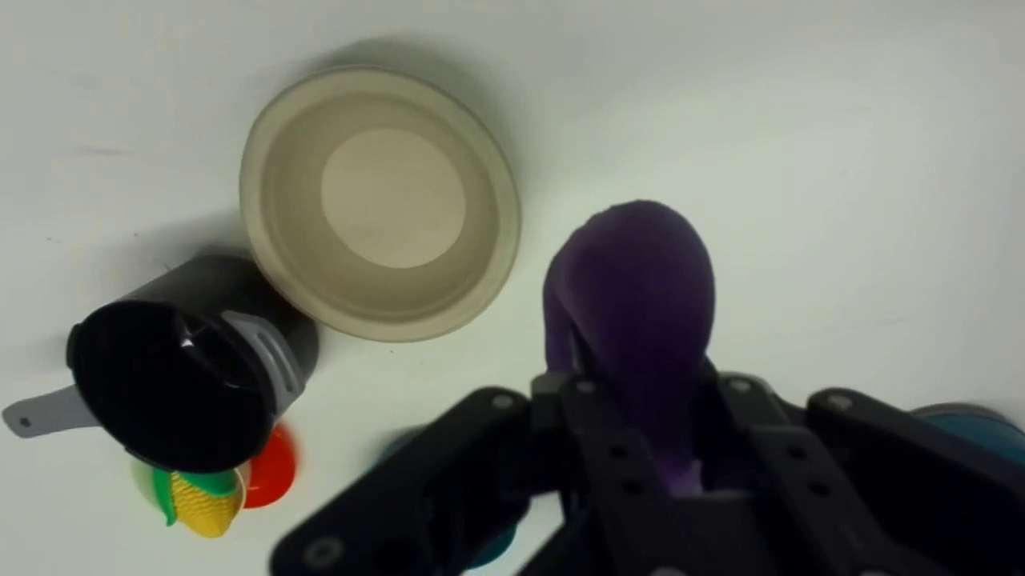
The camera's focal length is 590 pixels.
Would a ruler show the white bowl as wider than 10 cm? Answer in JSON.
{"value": true}
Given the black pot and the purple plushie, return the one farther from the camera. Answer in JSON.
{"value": "black pot"}
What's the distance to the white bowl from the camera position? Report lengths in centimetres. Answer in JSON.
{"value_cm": 35.5}
